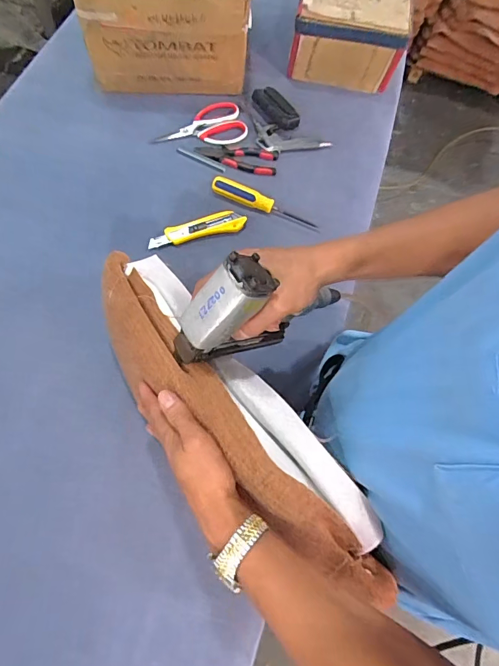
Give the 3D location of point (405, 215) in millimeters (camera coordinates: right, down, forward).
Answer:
(602, -465, 1611)

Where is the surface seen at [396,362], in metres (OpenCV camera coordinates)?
(0.121, 0.023, 0.354)

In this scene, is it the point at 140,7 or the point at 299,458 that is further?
the point at 140,7

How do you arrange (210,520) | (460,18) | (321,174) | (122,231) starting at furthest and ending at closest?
(460,18)
(321,174)
(122,231)
(210,520)

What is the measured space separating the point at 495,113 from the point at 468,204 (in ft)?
6.139

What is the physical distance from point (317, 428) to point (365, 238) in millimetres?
211

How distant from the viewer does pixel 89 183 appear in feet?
2.235

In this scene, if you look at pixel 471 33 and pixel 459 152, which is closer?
pixel 471 33

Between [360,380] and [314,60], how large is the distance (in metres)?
0.695

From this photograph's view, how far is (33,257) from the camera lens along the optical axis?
0.648 meters

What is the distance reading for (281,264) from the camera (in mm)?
374

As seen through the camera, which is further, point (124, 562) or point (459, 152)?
point (459, 152)

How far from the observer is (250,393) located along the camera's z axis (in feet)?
1.345

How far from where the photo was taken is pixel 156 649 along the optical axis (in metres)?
0.499

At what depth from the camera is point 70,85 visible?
0.758m

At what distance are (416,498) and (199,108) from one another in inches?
30.09

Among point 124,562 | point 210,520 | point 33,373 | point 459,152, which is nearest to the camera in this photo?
point 210,520

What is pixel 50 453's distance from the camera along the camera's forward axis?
0.561 meters

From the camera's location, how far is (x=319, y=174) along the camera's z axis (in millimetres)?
757

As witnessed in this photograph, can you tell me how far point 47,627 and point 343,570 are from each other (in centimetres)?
37.5

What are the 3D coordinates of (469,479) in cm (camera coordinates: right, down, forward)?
(11.8, 7.8, 23.7)

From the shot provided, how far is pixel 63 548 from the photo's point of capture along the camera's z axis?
52.6cm

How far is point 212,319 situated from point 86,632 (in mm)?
427
